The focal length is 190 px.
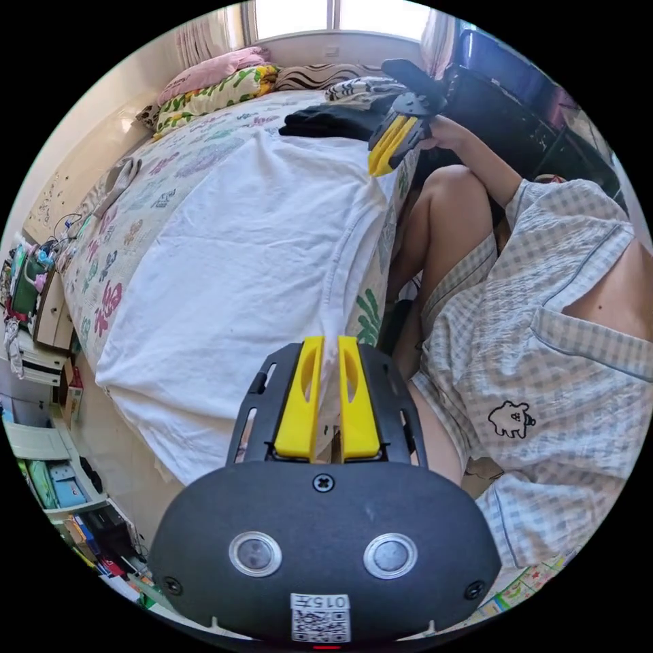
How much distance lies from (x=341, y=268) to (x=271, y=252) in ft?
0.300

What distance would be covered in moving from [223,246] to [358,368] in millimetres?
263

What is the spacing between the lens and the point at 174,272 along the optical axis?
0.234 meters

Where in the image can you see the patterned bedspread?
(130,230)

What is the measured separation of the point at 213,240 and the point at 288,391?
0.285 meters

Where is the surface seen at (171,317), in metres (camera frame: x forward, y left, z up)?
(0.210, 0.216, 0.020)

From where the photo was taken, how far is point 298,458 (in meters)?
0.060

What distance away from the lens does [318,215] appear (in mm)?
237

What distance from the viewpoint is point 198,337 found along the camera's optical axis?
0.195 metres

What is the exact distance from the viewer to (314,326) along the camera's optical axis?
0.209 m

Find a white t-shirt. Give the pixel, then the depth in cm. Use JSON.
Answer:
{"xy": [259, 259], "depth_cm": 22.2}

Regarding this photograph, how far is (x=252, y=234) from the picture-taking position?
0.234 m

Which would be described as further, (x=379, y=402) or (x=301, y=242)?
(x=301, y=242)

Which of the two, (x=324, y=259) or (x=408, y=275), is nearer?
(x=324, y=259)

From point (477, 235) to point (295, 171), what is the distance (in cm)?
41.1

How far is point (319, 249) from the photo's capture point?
0.740ft

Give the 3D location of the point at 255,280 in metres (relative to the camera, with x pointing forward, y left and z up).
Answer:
(0.214, 0.088, 0.062)

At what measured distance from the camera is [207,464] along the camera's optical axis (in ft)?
0.496

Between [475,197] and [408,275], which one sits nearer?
[475,197]
